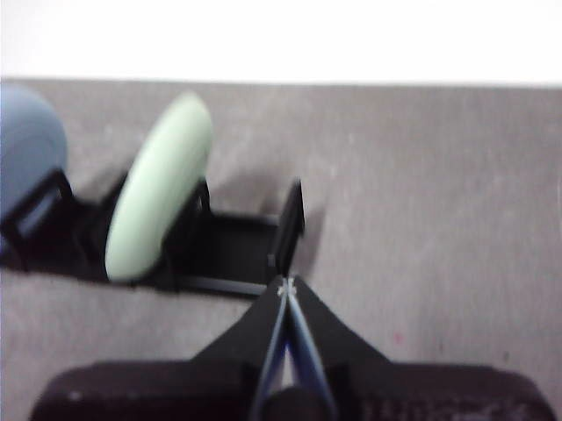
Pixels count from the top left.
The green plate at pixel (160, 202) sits 324 mm from the camera.
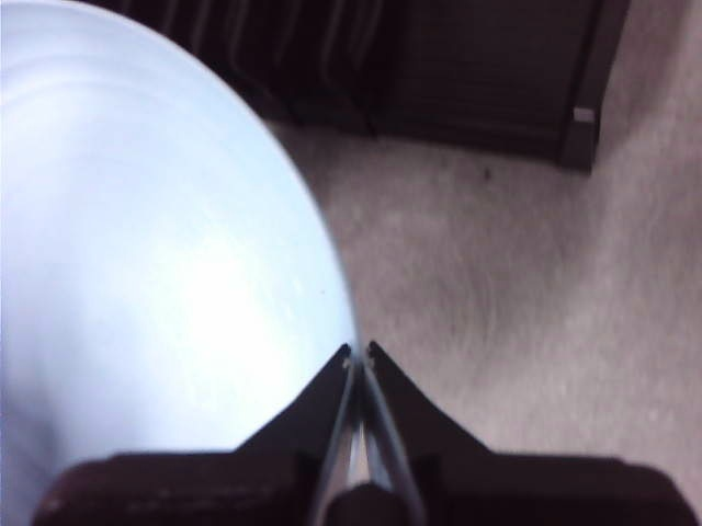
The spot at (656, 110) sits 232 mm from the camera.
